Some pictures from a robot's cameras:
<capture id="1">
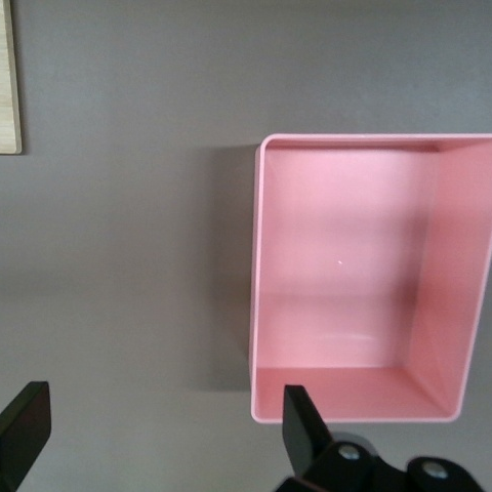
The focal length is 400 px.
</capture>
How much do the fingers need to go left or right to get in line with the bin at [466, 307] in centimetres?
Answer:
Approximately 31.5 cm right.
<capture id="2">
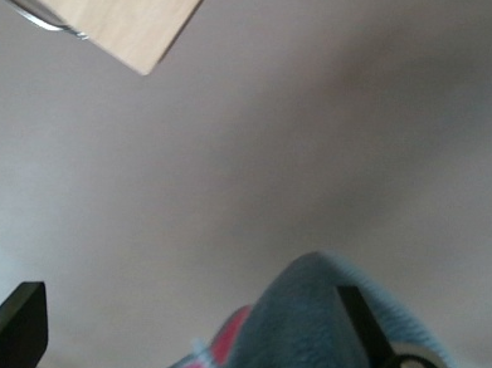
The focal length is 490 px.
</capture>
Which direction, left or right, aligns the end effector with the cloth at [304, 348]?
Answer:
The answer is right.
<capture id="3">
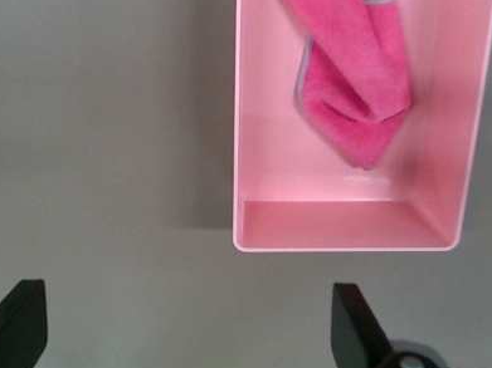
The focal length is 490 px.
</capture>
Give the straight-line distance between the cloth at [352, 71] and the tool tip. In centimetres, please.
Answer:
About 40.7 cm.
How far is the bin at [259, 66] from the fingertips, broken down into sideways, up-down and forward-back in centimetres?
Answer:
It needs 5.4 cm right, 7.3 cm up and 40.8 cm forward.
